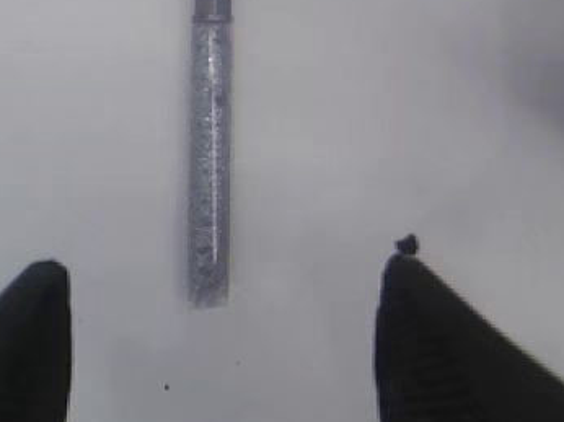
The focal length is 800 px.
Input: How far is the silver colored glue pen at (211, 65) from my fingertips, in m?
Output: About 0.158 metres from the silver colored glue pen at (211, 65).
